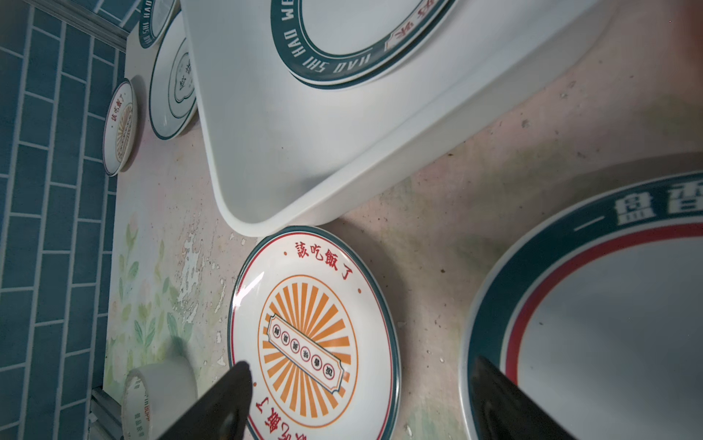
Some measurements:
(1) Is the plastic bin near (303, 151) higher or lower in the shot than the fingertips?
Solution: higher
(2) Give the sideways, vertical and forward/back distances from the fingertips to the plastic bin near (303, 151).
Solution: 47 mm left, 45 mm up, 174 mm forward
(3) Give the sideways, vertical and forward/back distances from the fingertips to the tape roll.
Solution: 224 mm left, 186 mm down, 118 mm forward
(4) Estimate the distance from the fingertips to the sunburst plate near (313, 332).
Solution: approx. 119 mm
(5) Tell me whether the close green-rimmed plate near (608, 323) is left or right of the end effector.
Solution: right
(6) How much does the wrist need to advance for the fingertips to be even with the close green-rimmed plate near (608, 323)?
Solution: approx. 23 mm
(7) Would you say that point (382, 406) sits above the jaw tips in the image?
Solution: no
